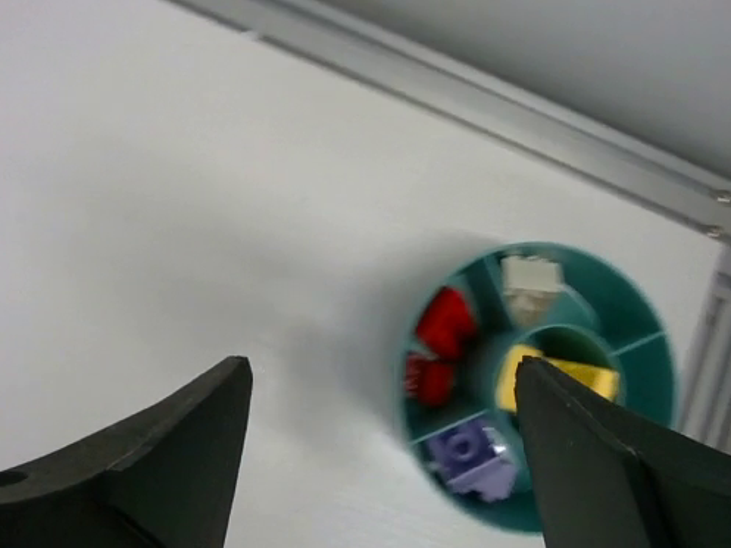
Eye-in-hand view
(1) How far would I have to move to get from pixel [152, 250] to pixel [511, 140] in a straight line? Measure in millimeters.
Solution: Roughly 255 mm.
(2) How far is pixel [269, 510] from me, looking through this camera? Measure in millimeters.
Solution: Roughly 362 mm.
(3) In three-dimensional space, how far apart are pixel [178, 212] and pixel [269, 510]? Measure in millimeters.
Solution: Roughly 199 mm.
